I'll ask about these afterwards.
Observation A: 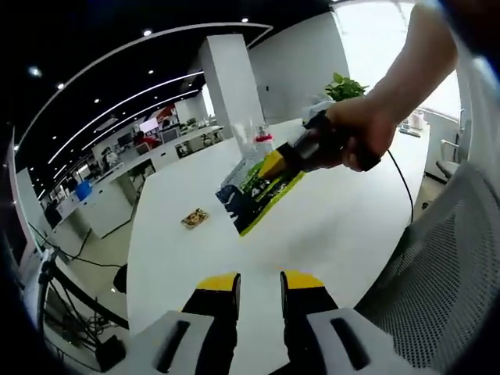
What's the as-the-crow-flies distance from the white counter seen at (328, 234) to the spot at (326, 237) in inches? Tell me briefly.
Around 0.4 inches.
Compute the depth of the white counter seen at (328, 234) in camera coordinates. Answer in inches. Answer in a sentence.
The white counter seen at (328, 234) sits about 10.5 inches away.
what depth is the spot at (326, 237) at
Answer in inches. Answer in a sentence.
I'd estimate 10.2 inches.
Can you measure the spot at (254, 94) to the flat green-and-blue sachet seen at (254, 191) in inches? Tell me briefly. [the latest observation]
About 114.9 inches.
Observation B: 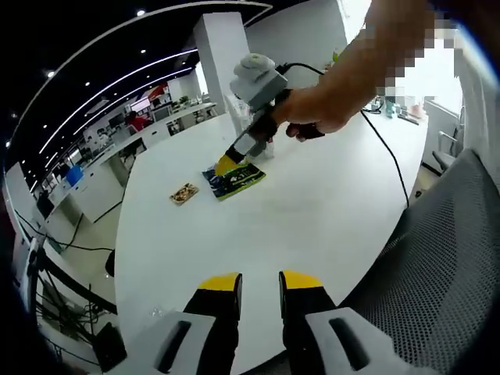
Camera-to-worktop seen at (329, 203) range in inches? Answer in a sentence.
Its depth is about 10.5 inches.
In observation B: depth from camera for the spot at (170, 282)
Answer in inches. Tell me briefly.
Roughly 7.8 inches.
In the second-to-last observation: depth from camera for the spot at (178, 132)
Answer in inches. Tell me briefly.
Close to 128.9 inches.
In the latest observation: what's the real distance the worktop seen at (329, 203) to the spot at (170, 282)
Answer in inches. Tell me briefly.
Straight line: 11.4 inches.
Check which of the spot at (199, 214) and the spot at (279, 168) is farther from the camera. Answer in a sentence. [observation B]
It's the spot at (279, 168).
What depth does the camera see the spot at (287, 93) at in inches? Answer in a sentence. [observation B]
It's about 7.6 inches away.
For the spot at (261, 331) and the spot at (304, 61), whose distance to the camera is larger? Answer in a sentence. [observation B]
The spot at (304, 61) is the farther one.
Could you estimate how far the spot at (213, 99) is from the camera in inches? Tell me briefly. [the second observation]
Depth: 97.9 inches.
